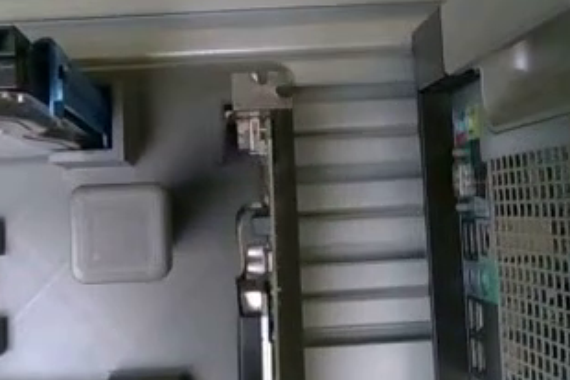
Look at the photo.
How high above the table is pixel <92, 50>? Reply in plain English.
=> Its height is 0.0cm.
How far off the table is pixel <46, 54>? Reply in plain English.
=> It's 13.6cm up.
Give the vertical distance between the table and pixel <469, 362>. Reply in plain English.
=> It's 1.7cm up.
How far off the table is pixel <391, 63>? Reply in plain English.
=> Its height is 0.0cm.
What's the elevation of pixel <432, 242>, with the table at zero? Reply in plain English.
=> Its height is 1.7cm.
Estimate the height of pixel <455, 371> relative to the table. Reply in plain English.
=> It's 1.7cm up.
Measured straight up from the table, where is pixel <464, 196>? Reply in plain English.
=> Its height is 2.9cm.
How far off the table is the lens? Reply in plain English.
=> The camera is at 35.8cm.
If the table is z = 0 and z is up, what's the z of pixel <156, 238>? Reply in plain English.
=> Its height is 14.8cm.
